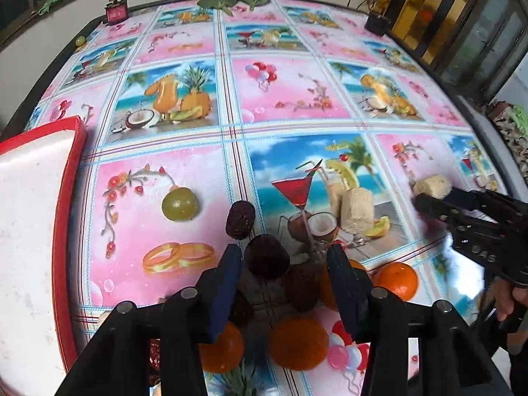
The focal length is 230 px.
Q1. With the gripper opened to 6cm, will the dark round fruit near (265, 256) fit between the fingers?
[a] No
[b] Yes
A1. [b]

